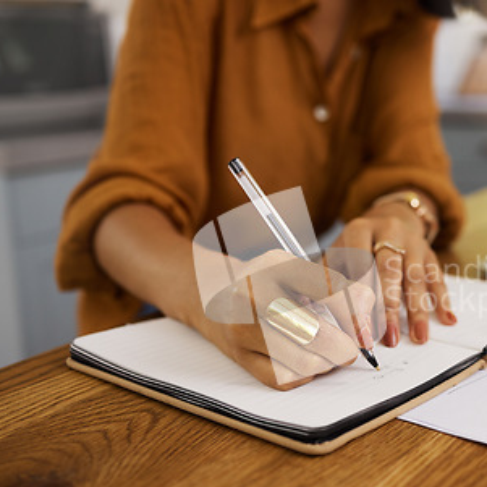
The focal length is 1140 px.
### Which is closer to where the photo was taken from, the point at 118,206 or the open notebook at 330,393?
open notebook at 330,393

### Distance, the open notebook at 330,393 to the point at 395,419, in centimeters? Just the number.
3.6

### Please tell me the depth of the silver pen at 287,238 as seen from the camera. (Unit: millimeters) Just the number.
623

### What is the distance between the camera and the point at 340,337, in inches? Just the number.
23.6

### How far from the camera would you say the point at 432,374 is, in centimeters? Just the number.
60.8

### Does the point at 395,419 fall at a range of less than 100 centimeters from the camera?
yes

